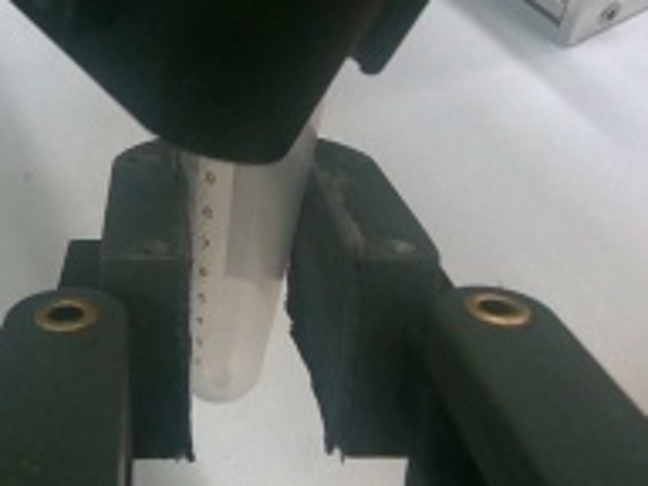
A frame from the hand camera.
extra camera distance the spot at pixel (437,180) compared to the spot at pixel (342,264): 16 cm
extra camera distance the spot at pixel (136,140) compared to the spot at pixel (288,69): 18 cm
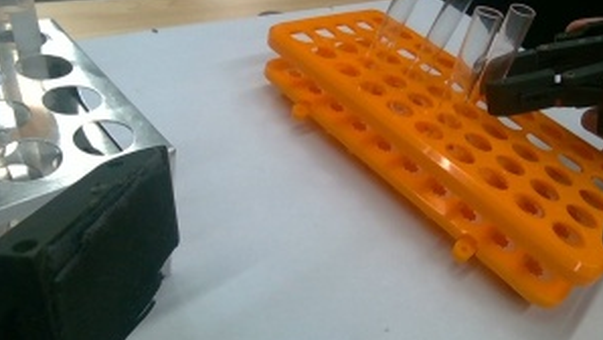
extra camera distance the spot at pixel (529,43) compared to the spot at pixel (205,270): 86 cm
